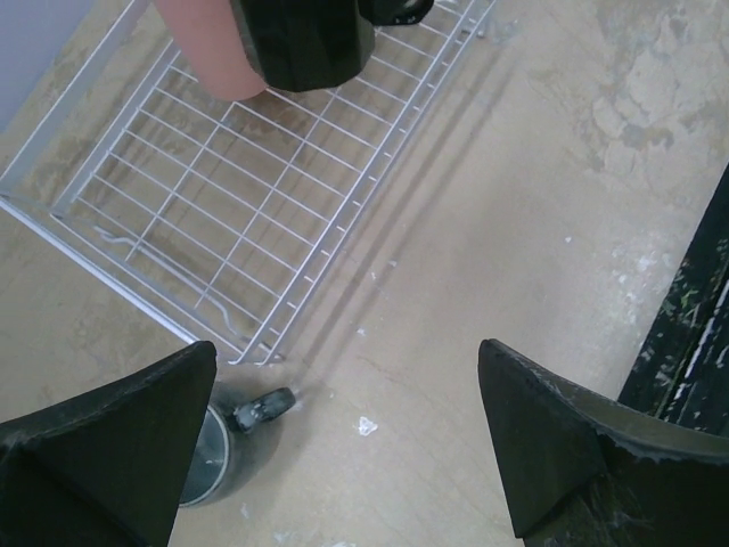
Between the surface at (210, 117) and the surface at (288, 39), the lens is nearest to the surface at (288, 39).
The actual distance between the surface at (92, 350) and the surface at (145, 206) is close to 6 inches.
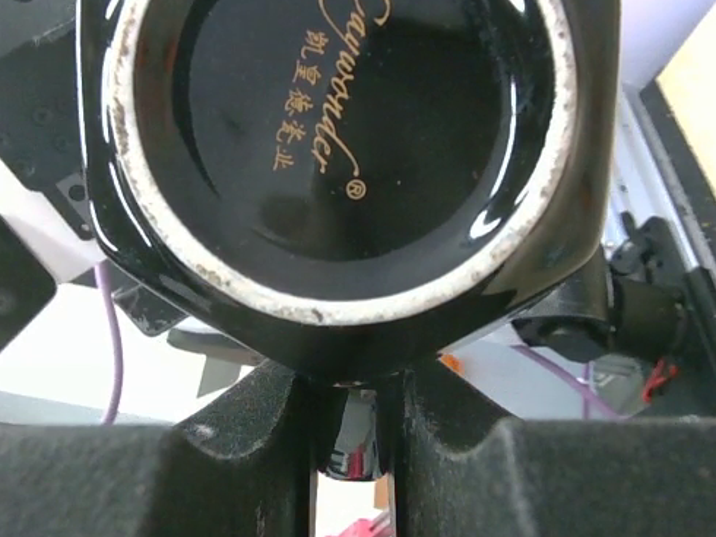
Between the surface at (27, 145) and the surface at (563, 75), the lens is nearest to the surface at (563, 75).
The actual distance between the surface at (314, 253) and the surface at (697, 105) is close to 21 inches.
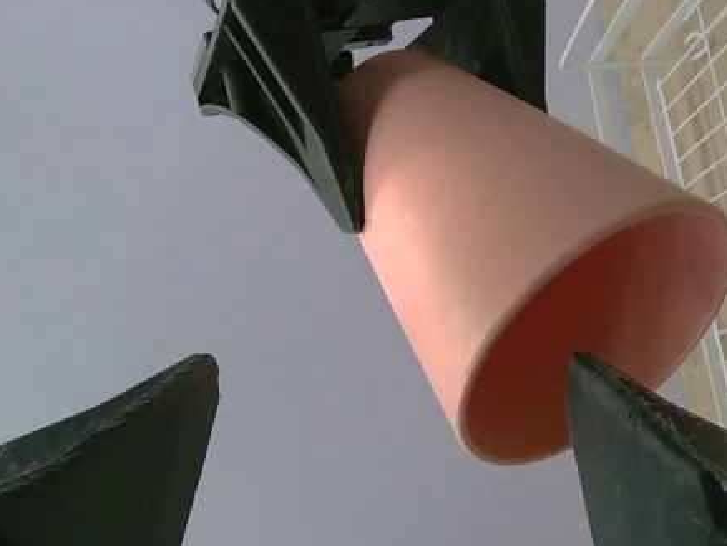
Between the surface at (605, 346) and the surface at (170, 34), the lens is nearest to the surface at (605, 346).
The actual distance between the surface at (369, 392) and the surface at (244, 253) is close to 8 inches.
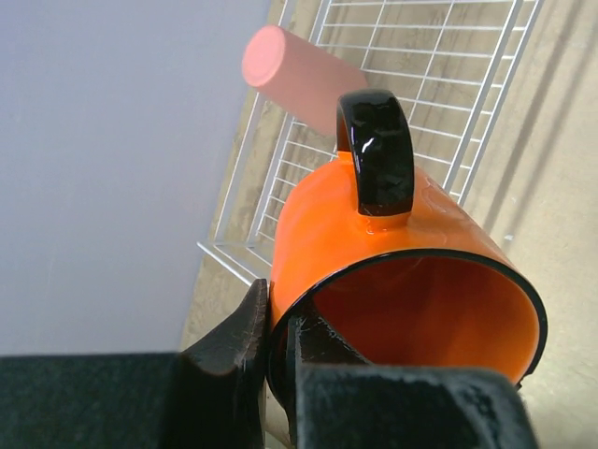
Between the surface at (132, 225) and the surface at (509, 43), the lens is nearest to the surface at (509, 43).
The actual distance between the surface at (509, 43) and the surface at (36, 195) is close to 23 inches.
